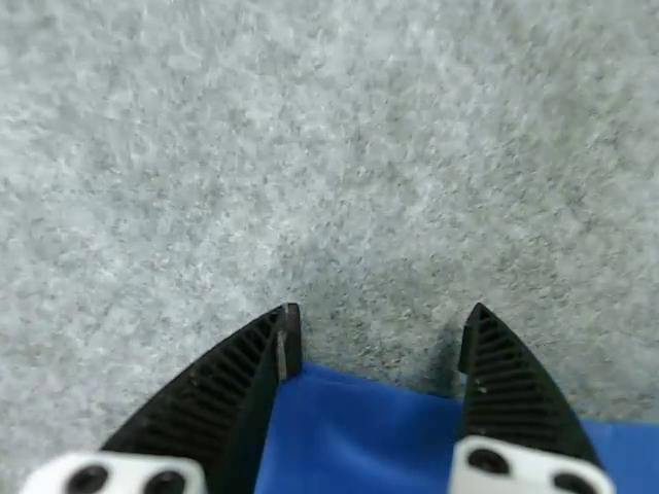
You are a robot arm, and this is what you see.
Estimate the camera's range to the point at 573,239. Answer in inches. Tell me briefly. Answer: The point at 573,239 sits about 6.1 in away.
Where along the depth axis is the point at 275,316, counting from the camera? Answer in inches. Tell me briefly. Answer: About 5.0 in.
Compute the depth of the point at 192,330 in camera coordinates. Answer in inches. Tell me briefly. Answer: The camera is 6.3 in from the point at 192,330.
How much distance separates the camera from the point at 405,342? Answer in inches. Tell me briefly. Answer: About 6.3 in.
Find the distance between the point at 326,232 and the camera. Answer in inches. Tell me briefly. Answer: Around 6.1 in.
